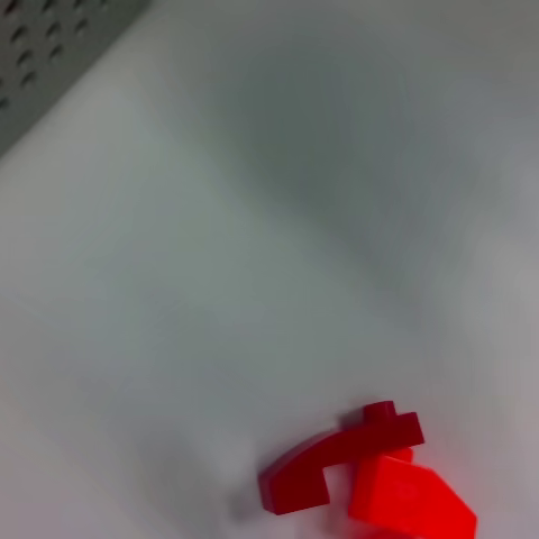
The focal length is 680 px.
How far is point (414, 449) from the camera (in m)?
0.205
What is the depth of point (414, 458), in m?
0.204
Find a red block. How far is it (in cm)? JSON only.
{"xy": [292, 485], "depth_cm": 18.7}
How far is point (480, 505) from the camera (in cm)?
20.4
